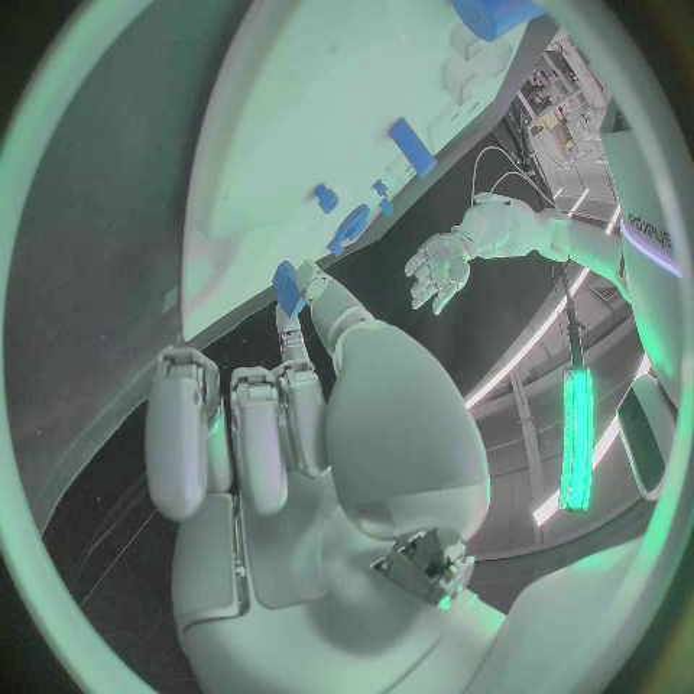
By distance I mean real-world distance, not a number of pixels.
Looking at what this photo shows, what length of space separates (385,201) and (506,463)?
304.6 centimetres

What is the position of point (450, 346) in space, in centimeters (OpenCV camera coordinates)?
(72.1, -0.1, 117.2)

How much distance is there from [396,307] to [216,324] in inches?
40.52

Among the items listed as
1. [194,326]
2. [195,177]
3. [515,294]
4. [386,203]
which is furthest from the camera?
[515,294]

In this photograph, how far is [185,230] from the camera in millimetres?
75

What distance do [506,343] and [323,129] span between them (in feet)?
5.277

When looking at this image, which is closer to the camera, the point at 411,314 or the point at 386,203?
the point at 386,203

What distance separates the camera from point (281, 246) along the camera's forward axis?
0.592ft

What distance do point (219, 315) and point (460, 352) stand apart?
1.372 meters

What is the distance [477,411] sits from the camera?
2.400m

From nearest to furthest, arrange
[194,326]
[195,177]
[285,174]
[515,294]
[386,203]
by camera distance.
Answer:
1. [195,177]
2. [285,174]
3. [194,326]
4. [386,203]
5. [515,294]

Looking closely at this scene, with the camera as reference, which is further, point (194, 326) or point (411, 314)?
point (411, 314)

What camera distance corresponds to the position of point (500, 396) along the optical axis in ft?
7.230

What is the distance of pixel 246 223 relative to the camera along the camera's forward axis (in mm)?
86

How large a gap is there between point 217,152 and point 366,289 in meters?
1.055

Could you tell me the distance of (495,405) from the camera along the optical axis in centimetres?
223.3

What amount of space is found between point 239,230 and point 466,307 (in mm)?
1301

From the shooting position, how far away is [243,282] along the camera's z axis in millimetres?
176

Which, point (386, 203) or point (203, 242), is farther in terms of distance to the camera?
point (386, 203)

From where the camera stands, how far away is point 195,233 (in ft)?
0.257

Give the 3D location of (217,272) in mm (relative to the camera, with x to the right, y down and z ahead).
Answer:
(-90, -43, 123)

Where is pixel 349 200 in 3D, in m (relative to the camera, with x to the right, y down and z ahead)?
(0.010, -0.140, 0.209)

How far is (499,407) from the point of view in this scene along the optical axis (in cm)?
218.6
